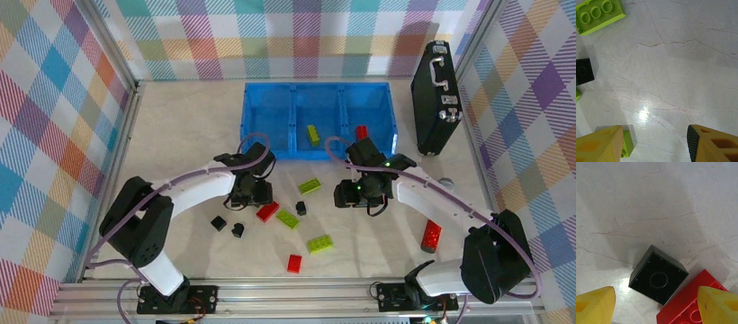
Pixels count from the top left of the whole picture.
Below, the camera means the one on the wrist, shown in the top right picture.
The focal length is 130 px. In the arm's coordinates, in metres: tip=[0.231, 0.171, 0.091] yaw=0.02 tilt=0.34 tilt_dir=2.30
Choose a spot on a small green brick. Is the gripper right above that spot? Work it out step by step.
Small green brick: pixel (627, 142)
Spot straight below the gripper: (669, 96)
Error right in the image ~ -0.057 m
Error up in the image ~ -0.068 m
Image right, in the arm's axes = (cos(yaw), sin(yaw)) = (cos(0.02), sin(0.02)) = (1.000, 0.020)
Image up, in the arm's axes = (-sin(yaw), cos(yaw)) = (-0.020, 1.000)
Move = error right * image right + error up * image up = -0.057 * (1.000, 0.020) + (-0.068) * (-0.020, 1.000) = (-0.056, -0.069) m
Goal = tip + move = (0.231, 0.171) + (-0.056, -0.069) = (0.175, 0.102) m
Length of the move = sqrt((-0.056)**2 + (-0.069)**2) = 0.089 m
Lined up (within 0.02 m)? 0.089 >= 0.02, so no
